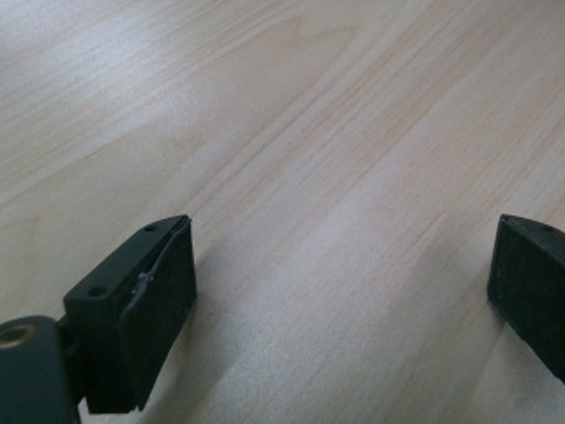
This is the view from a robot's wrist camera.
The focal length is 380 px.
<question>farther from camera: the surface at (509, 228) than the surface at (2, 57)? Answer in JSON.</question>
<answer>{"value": false}</answer>
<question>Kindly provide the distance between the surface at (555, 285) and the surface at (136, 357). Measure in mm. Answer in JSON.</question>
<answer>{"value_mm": 76}</answer>
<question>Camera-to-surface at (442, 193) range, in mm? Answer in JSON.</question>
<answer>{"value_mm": 117}</answer>
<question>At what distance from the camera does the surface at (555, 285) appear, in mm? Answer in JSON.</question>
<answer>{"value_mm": 67}</answer>
